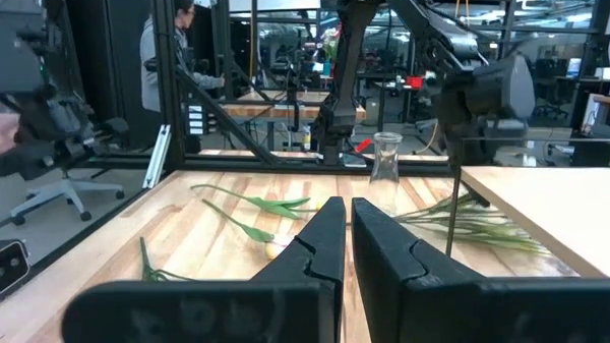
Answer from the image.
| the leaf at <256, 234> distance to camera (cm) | 49 |
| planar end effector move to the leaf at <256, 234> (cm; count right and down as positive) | [-11, 22] |
